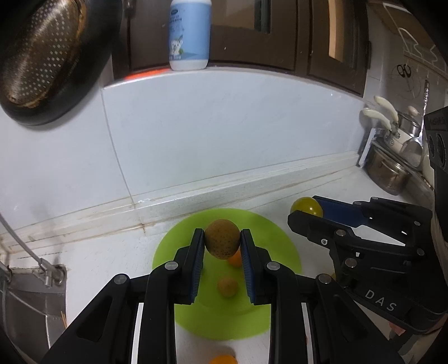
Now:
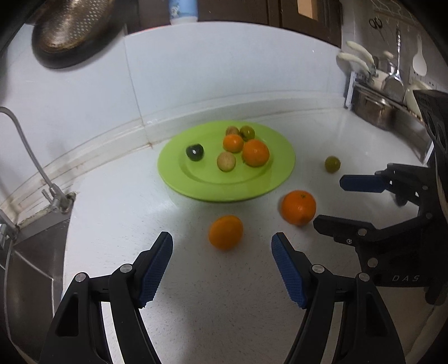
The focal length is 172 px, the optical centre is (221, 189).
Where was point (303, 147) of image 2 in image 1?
[310, 250]
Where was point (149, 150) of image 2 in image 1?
[141, 231]
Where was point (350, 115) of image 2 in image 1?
[361, 175]
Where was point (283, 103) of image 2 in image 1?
[296, 175]
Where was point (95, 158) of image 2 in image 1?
[83, 230]
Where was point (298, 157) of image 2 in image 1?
[304, 267]
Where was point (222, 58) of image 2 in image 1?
[234, 126]
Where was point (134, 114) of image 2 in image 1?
[123, 192]
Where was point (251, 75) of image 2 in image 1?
[266, 146]
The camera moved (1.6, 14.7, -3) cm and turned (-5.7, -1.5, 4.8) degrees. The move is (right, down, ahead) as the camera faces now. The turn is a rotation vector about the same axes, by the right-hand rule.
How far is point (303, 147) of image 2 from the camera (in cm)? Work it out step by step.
Same point in image 1: (310, 250)
Lens distortion: too large to triangulate
Depth: about 29.6 cm
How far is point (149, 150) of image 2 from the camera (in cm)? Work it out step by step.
Same point in image 1: (141, 231)
Lens distortion: too large to triangulate
Depth: about 32.7 cm
